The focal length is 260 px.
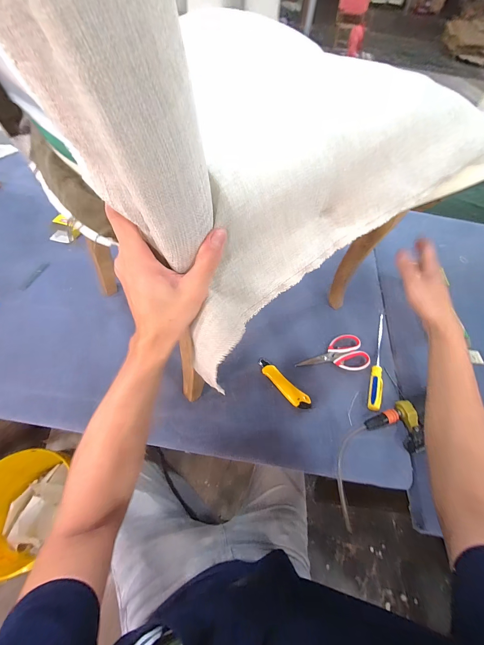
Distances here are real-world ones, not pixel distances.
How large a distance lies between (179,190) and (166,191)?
1.1 cm

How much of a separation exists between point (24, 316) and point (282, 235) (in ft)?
2.272

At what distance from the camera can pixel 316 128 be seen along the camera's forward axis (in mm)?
303

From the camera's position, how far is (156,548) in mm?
515

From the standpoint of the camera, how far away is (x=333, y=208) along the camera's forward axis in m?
0.345

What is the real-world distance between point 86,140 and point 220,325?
17.3cm

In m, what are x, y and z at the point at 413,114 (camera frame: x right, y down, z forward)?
(0.212, -0.257, 0.325)

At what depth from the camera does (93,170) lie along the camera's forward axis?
0.627 ft

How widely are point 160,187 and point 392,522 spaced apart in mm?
1508

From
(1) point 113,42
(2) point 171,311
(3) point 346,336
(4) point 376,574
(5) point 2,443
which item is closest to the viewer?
(1) point 113,42

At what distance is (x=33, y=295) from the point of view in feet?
2.294

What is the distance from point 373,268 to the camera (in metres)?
0.897

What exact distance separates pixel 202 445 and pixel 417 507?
17.82 inches

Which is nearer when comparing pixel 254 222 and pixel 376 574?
pixel 254 222

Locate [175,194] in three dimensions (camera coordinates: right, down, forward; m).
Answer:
(-0.049, -0.094, 0.193)

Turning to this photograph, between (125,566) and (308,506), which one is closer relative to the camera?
(125,566)

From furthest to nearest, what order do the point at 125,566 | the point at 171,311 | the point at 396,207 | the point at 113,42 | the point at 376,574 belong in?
the point at 376,574, the point at 125,566, the point at 396,207, the point at 171,311, the point at 113,42

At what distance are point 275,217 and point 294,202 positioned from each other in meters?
0.027

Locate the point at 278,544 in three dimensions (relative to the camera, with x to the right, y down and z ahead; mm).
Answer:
(76, 455, 540)

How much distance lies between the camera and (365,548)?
1082 millimetres

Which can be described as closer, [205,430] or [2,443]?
[205,430]

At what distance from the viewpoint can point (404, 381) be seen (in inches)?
26.03

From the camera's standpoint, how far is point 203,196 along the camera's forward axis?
0.708 feet
